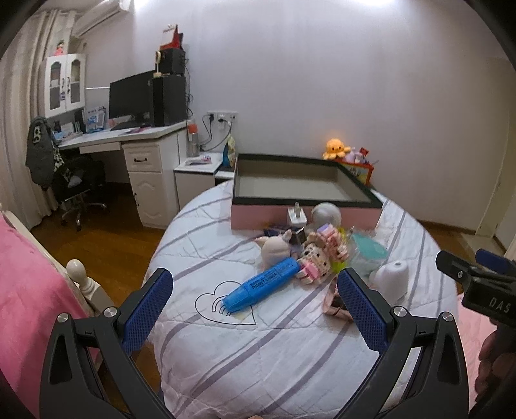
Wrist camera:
Operator: Find which of the big blue marker at column 261, row 285 and the white charger plug at column 298, row 218 lies farther from the camera.
Robot: white charger plug
Operator: Find which of the white desk at column 135, row 142 and the round striped table at column 258, row 355 lies farther from the camera.
Robot: white desk
Operator: I'd like to know the width of the big blue marker at column 261, row 285. Report lengths in centimetres. Number only.
Robot: 2.8
Operator: Report the point-to-point distance between the round striped table at column 258, row 355 and the white charger plug at column 298, row 218. Report lengths in centimetres. Number only.
Robot: 19.2
